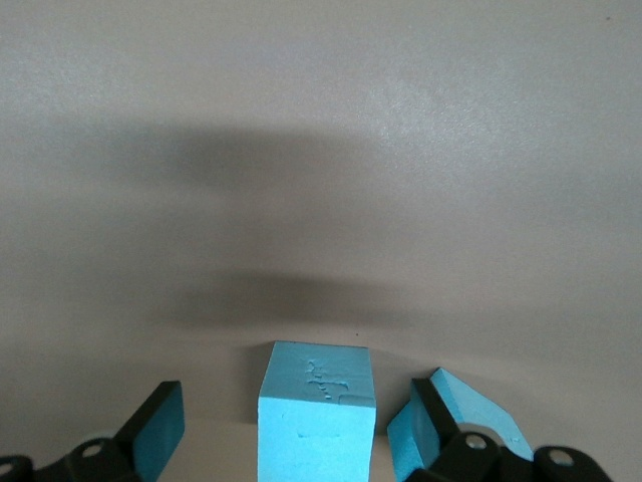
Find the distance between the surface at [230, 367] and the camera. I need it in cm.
Roughly 25.7 centimeters.

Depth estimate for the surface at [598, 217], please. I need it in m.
Roughly 0.223 meters.

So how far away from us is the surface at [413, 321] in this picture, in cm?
It's about 24.4 centimeters away.

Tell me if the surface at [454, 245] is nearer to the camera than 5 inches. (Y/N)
N.

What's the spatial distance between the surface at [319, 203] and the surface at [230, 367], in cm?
Looks like 12.5 centimeters.

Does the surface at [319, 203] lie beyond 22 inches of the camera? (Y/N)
N.

